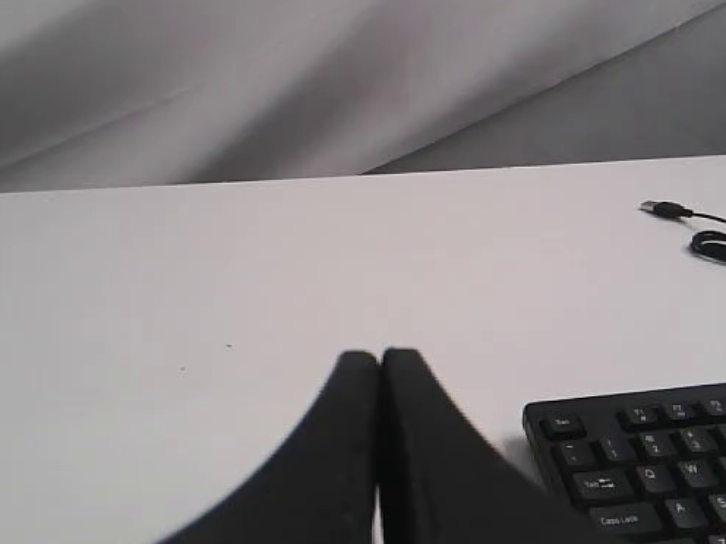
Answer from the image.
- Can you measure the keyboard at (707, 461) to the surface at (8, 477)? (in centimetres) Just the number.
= 34
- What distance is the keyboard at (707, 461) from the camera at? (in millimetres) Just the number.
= 329
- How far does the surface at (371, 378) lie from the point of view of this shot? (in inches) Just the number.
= 4
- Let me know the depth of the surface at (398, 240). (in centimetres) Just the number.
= 53
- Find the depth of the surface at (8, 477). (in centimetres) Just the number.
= 37
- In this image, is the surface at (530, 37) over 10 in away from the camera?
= Yes
